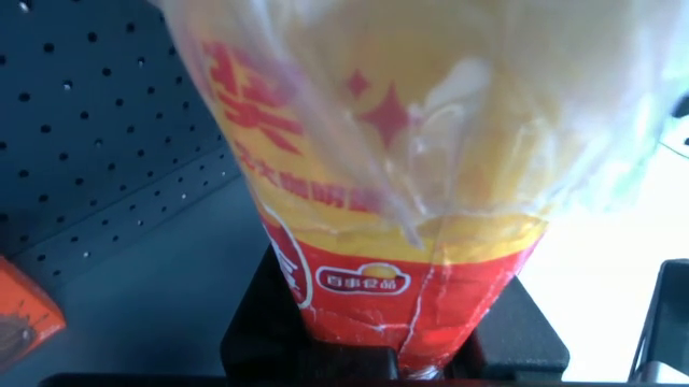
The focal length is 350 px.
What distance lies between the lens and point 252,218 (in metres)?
0.402

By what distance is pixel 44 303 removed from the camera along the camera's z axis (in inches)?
10.76

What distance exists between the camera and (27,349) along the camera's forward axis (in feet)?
0.896

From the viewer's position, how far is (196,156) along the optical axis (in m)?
0.362

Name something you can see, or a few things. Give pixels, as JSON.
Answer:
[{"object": "can", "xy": [409, 215]}]

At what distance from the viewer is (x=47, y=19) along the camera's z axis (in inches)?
8.64

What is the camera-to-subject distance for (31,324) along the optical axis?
0.874ft

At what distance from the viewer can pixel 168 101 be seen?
30.4 cm
